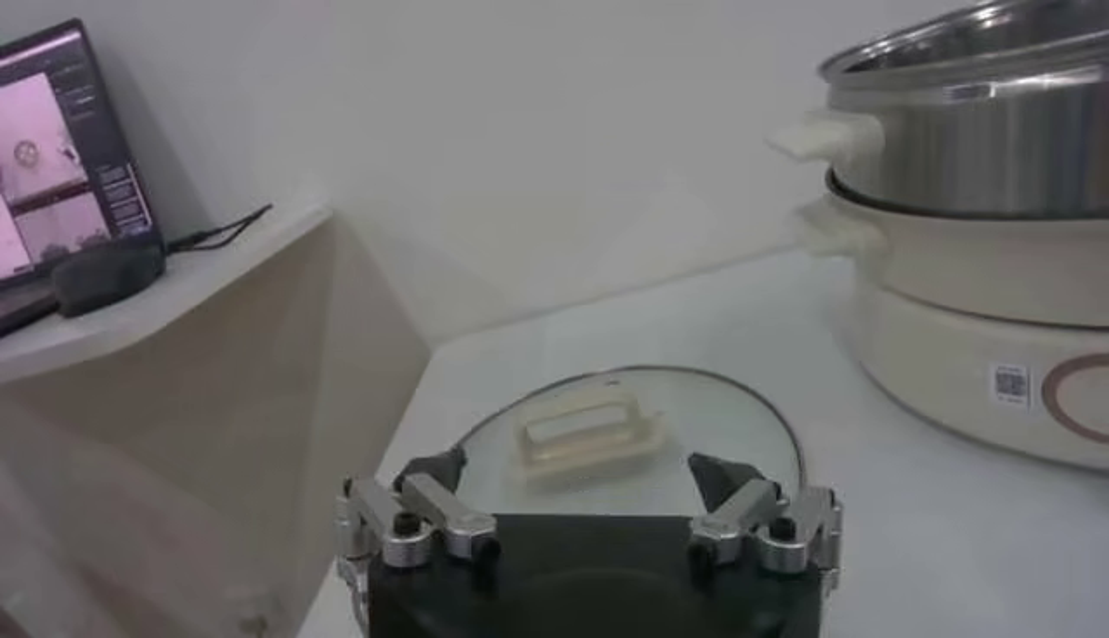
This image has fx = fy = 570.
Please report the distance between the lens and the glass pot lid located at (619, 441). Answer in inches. Approximately 15 inches.
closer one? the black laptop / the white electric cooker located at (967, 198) The white electric cooker.
